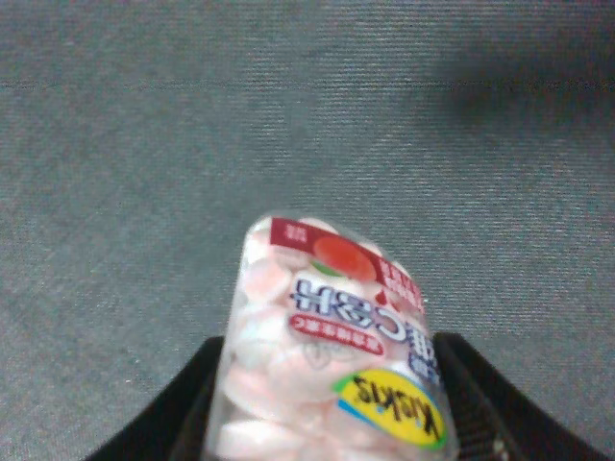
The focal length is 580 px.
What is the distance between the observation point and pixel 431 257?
26.7cm

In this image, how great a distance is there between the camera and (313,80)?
0.237 meters

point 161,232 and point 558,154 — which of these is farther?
point 161,232

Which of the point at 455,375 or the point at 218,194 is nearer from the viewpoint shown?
the point at 455,375

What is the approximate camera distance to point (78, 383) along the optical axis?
310 mm

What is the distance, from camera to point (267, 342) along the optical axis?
0.093 m

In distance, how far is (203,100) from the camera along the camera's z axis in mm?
244

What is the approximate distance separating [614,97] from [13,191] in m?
0.258

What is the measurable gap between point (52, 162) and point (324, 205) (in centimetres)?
12.1

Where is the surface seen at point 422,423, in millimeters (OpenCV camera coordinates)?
(17, 29, 89)

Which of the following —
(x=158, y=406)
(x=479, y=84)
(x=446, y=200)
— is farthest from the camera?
(x=446, y=200)

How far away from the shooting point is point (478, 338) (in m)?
0.283

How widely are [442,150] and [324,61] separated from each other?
2.42 inches

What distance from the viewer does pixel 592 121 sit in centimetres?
23.7

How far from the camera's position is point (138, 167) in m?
0.258

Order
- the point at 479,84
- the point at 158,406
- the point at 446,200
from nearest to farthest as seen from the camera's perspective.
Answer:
the point at 158,406 → the point at 479,84 → the point at 446,200

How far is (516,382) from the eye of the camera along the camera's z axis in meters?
0.293

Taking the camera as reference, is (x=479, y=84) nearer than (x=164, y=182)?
Yes

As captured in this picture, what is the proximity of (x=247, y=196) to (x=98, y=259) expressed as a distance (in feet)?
0.262

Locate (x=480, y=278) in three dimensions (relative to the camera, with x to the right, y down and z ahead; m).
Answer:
(0.080, 0.023, 0.269)

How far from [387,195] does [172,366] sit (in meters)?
0.142

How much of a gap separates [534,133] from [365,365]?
0.181 metres

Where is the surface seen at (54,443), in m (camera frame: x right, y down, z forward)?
(-0.141, 0.120, 0.328)
